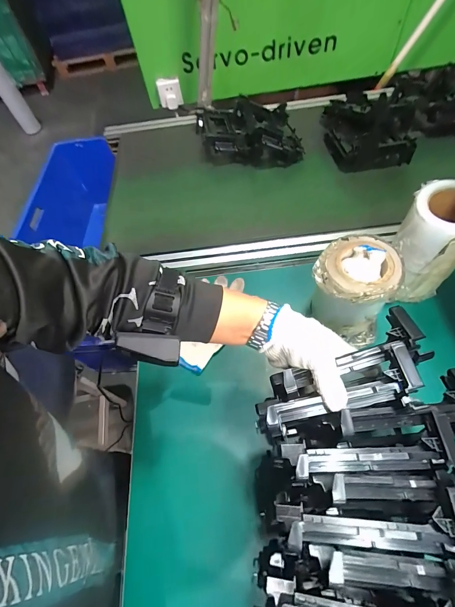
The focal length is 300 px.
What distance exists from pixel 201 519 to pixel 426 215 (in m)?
0.584

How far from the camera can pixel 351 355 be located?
1.244ft

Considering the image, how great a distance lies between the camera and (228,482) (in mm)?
492

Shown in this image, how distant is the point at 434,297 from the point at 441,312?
0.032m

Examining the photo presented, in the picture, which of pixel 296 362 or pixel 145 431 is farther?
pixel 145 431

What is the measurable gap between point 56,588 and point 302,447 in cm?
25.0

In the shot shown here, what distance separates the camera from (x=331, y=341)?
38.0 centimetres

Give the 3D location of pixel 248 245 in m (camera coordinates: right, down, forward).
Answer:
(0.046, -0.129, 0.673)

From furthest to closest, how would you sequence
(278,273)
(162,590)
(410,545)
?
1. (278,273)
2. (162,590)
3. (410,545)

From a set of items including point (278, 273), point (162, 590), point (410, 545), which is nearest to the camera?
point (410, 545)

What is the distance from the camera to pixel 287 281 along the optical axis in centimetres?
68.6

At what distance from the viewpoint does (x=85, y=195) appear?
1.624m

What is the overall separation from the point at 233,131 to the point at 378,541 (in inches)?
35.23

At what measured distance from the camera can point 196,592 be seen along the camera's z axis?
17.04 inches

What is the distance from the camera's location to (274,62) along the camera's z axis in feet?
3.821

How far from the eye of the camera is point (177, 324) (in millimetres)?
355

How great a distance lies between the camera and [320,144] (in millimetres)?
825

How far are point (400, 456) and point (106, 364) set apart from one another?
1215 millimetres

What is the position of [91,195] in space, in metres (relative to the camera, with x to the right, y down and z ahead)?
(-0.735, -0.582, 1.628)

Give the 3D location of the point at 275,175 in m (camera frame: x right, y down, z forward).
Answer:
(0.133, -0.354, 0.832)

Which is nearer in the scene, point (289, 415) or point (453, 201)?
point (289, 415)

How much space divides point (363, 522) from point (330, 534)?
0.037 meters
